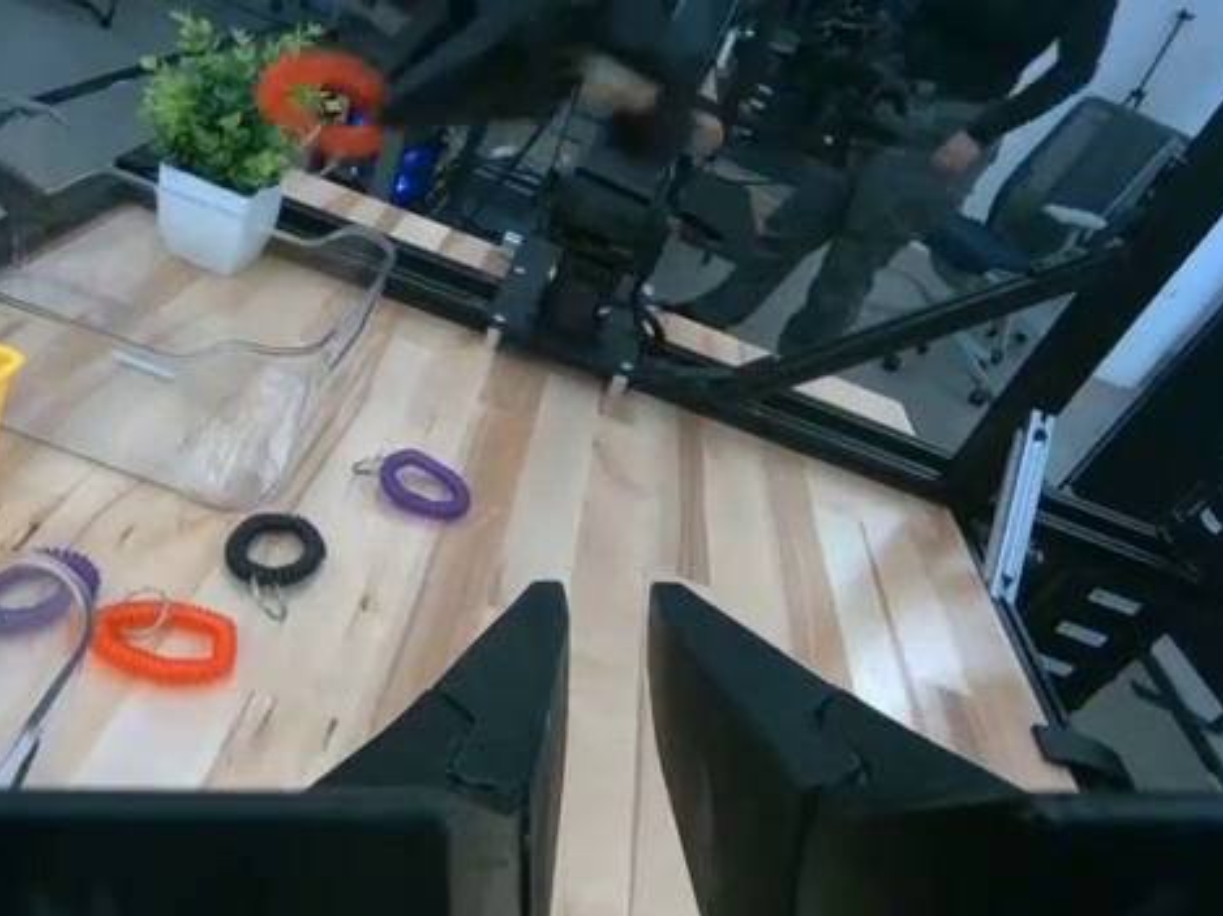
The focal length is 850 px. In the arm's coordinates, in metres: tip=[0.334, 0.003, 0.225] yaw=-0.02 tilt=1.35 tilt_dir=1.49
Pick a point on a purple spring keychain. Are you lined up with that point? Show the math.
Purple spring keychain: pixel (410, 499)
Where the gripper would land, going straight down: below the image
Offset right in the image ≈ -0.025 m
Offset up in the image ≈ 0.330 m
Image right, in the arm's axes = (cos(yaw), sin(yaw)) = (cos(-0.02), sin(-0.02)) = (1.000, -0.020)
Image up, in the arm's axes = (-sin(yaw), cos(yaw)) = (0.020, 1.000)
Move = offset right × image right + offset up × image up = -0.025 × (1.000, -0.020) + 0.330 × (0.020, 1.000) = (-0.018, 0.331) m
Goal = tip + move = (0.334, 0.003) + (-0.018, 0.331) = (0.316, 0.334) m
Length of the move = √((-0.018)² + 0.331²) = 0.331 m
Lined up (within 0.02 m)? 0.331 ≥ 0.02, so no
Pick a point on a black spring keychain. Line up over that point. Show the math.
Black spring keychain: pixel (272, 578)
Where the gripper would land, going straight down: below the image
Offset right in the image ≈ -0.082 m
Offset up in the image ≈ 0.241 m
Image right, in the arm's axes = (cos(yaw), sin(yaw)) = (cos(-0.02), sin(-0.02)) = (1.000, -0.020)
Image up, in the arm's axes = (-sin(yaw), cos(yaw)) = (0.020, 1.000)
Move = offset right × image right + offset up × image up = -0.082 × (1.000, -0.020) + 0.241 × (0.020, 1.000) = (-0.077, 0.243) m
Goal = tip + move = (0.334, 0.003) + (-0.077, 0.243) = (0.257, 0.246) m
Length of the move = √((-0.077)² + 0.243²) = 0.255 m
Lined up already (within 0.02 m)? 0.255 ≥ 0.02, so no
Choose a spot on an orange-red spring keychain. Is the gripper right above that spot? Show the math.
Orange-red spring keychain: pixel (324, 69)
Where the gripper would land, going straight down: below the image
Offset right in the image ≈ -0.100 m
Offset up in the image ≈ 0.285 m
Image right, in the arm's axes = (cos(yaw), sin(yaw)) = (cos(-0.02), sin(-0.02)) = (1.000, -0.020)
Image up, in the arm's axes = (-sin(yaw), cos(yaw)) = (0.020, 1.000)
Move = offset right × image right + offset up × image up = -0.100 × (1.000, -0.020) + 0.285 × (0.020, 1.000) = (-0.094, 0.287) m
Goal = tip + move = (0.334, 0.003) + (-0.094, 0.287) = (0.240, 0.290) m
Length of the move = √((-0.094)² + 0.287²) = 0.302 m
Lined up (within 0.02 m)? 0.302 ≥ 0.02, so no
